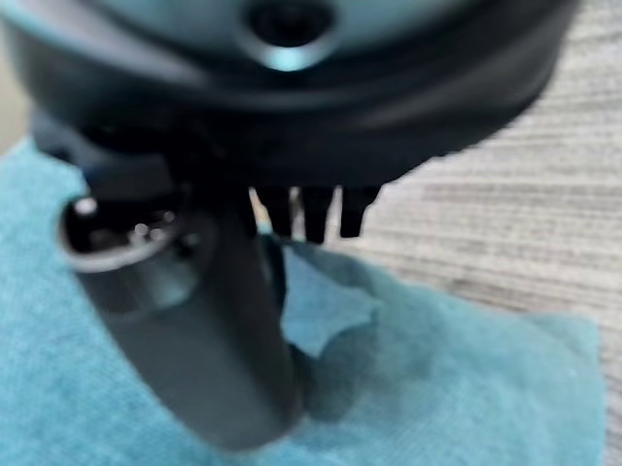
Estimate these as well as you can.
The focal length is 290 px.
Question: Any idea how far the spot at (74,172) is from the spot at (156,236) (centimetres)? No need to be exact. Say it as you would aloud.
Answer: Ten centimetres

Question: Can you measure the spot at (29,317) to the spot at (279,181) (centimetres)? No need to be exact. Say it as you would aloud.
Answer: Twelve centimetres

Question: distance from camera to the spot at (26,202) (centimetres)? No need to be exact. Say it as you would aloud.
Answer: Twelve centimetres

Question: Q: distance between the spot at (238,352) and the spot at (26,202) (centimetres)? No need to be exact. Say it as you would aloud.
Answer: Twelve centimetres

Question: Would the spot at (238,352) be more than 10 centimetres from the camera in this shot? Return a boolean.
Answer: False

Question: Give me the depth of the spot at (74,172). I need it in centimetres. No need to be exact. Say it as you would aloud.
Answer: Thirteen centimetres

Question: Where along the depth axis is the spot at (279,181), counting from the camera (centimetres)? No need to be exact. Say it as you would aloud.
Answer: Seven centimetres

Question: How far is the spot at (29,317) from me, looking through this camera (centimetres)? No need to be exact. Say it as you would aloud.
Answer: Eleven centimetres

